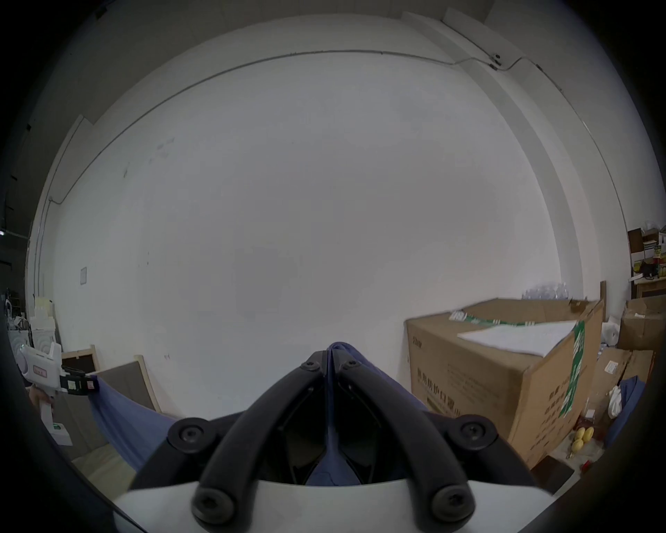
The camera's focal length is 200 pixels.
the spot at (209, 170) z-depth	88.1 centimeters
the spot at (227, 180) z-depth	86.4 centimeters
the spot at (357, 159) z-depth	85.1 centimeters
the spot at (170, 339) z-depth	77.4 centimeters
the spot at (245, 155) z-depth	87.9 centimeters
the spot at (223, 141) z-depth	90.3 centimeters
